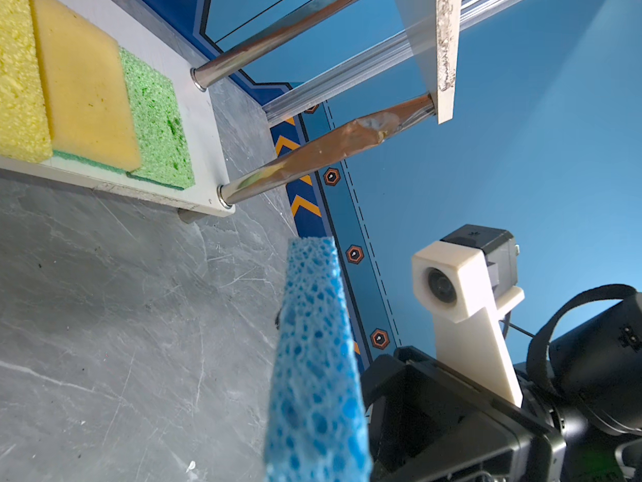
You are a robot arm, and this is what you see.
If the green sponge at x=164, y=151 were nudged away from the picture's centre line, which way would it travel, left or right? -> left
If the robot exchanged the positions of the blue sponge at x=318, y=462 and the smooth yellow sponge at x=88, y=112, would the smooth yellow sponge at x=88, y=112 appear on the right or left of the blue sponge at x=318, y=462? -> right
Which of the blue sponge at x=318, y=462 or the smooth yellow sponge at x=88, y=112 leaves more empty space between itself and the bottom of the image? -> the smooth yellow sponge
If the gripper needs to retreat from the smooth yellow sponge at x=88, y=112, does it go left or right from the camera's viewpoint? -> right
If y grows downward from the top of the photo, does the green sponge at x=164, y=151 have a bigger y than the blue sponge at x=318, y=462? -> no
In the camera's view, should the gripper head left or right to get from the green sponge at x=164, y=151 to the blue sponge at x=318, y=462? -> right
